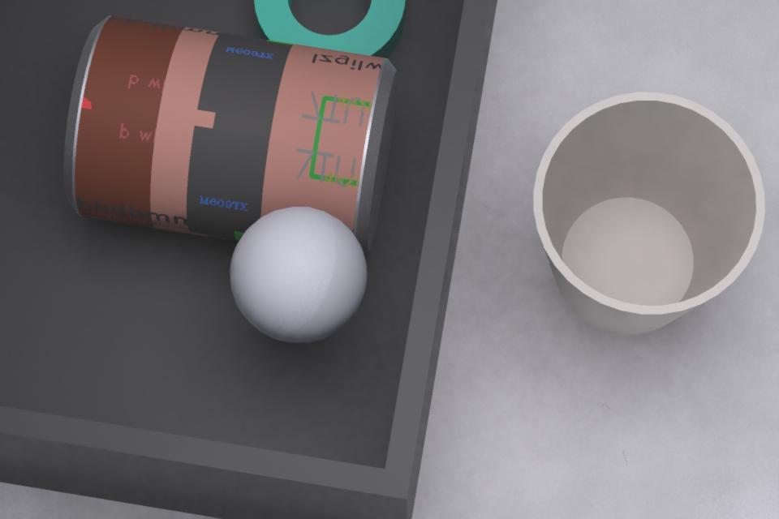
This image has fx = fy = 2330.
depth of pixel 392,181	0.88m
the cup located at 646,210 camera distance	0.88m
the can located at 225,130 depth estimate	0.81m
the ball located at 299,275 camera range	0.78m
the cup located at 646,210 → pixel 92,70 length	0.22m
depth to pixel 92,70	0.82m
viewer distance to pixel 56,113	0.89m
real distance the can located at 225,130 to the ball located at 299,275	0.06m
